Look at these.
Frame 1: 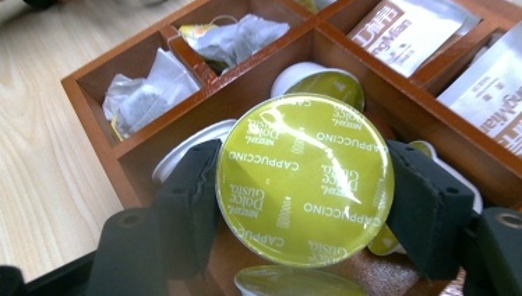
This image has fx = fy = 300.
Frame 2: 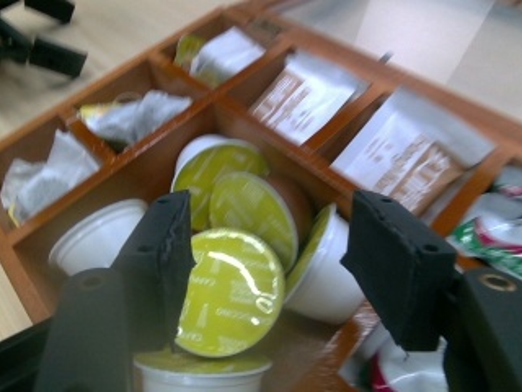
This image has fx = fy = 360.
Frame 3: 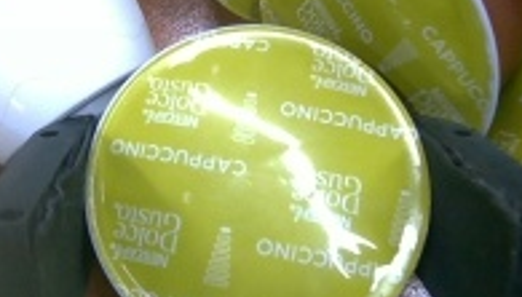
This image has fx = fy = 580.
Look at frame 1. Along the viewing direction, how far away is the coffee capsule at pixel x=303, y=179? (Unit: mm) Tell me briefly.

About 86 mm from the camera.

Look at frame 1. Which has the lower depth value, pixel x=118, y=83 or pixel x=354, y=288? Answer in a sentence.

I'd say pixel x=354, y=288.

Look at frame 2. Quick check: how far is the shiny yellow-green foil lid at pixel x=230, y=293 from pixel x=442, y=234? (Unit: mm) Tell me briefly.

Best guess: 86 mm.

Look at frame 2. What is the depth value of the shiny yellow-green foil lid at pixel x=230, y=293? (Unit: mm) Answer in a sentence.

It's roughly 144 mm from the lens.

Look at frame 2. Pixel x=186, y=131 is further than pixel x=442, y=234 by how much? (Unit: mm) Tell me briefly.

Roughly 50 mm.

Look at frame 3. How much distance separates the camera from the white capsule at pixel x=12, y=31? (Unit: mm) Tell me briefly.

Looks like 91 mm.

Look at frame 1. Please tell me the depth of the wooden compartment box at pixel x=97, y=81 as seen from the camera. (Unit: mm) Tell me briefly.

Estimated at 179 mm.

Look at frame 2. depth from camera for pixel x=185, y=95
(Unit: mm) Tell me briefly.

209 mm, roughly.

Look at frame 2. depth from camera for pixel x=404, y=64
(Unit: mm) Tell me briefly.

Maybe 267 mm.

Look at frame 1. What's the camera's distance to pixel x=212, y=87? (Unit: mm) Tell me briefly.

About 153 mm from the camera.

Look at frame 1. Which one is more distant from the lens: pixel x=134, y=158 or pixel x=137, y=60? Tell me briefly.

Looks like pixel x=137, y=60.

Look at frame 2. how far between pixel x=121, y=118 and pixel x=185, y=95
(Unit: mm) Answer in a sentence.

It's about 42 mm.

